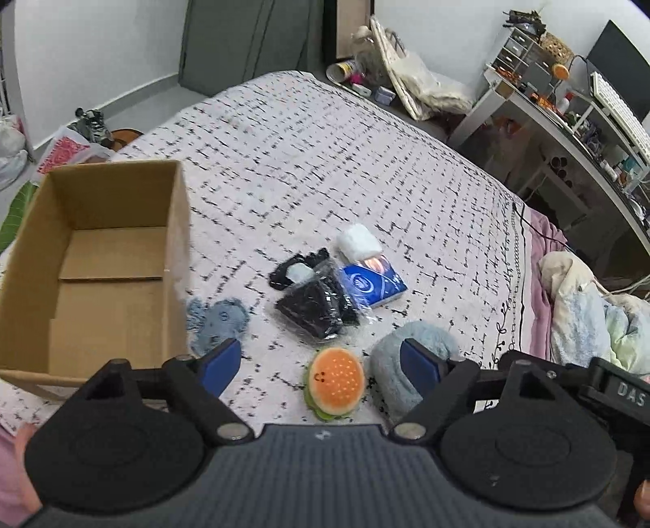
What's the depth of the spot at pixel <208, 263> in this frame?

Approximately 30.3 centimetres.

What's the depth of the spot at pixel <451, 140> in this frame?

Approximately 78.3 centimetres.

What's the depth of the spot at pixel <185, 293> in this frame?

Approximately 24.5 centimetres.

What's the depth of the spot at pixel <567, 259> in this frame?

Approximately 41.4 centimetres.

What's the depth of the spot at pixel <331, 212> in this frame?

Approximately 38.2 centimetres.

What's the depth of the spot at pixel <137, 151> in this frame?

Approximately 34.2 centimetres.

